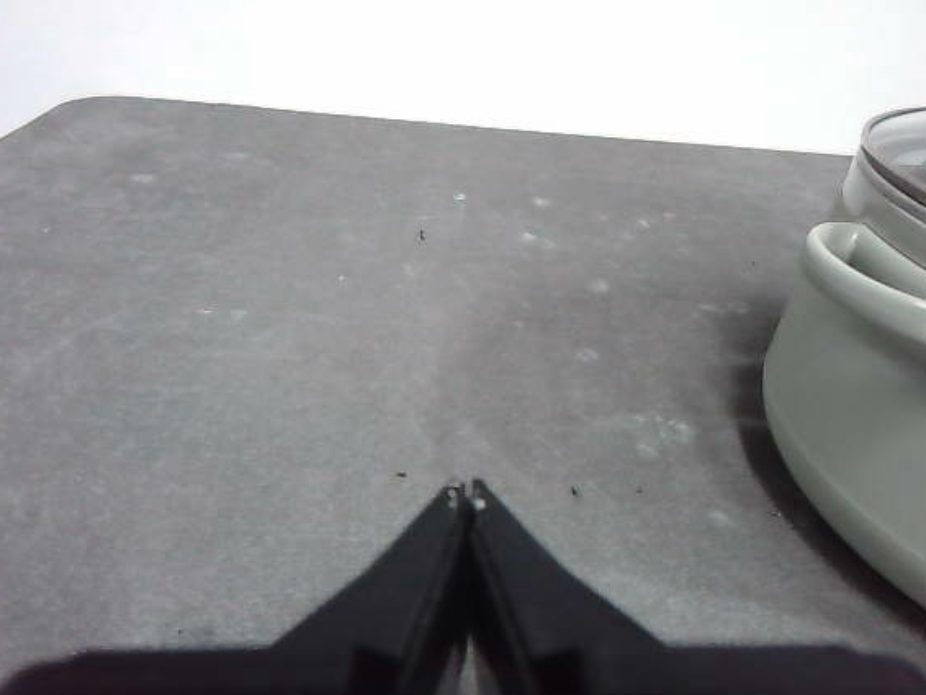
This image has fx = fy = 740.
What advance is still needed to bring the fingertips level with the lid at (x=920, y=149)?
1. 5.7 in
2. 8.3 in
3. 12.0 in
2
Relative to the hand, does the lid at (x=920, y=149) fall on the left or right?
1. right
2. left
1
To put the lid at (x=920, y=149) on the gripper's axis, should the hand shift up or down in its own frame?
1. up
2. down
1
